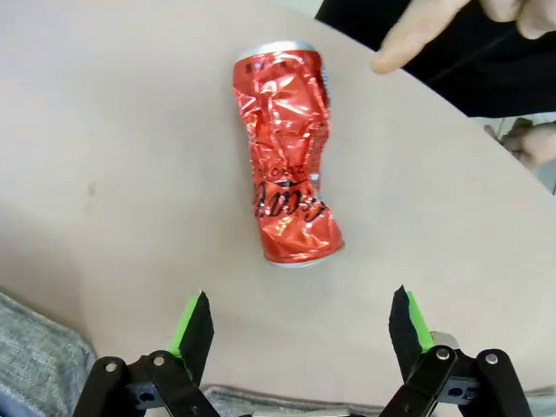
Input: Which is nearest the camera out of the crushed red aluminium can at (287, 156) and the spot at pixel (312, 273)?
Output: The crushed red aluminium can at (287, 156)
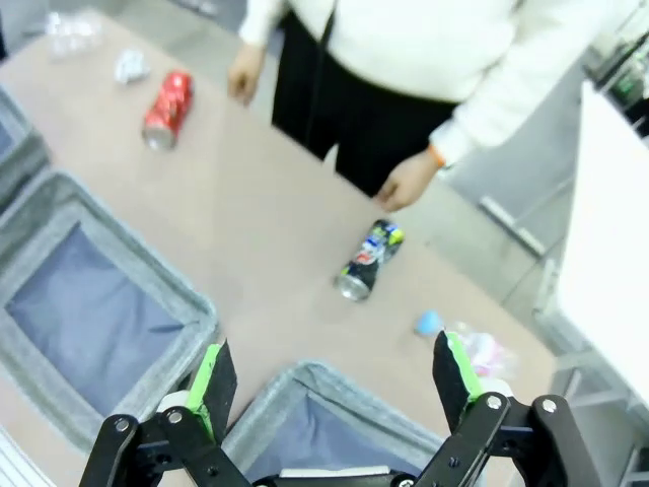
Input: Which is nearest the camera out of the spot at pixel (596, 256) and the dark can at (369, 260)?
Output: The dark can at (369, 260)
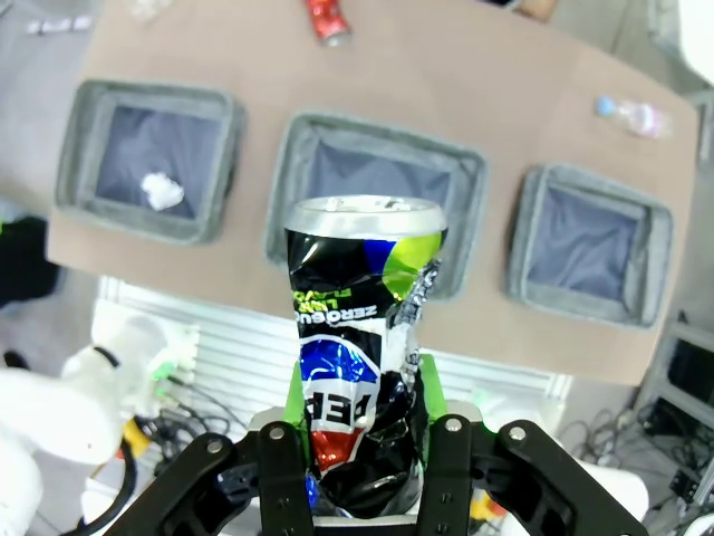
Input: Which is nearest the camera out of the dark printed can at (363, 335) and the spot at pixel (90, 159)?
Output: The dark printed can at (363, 335)
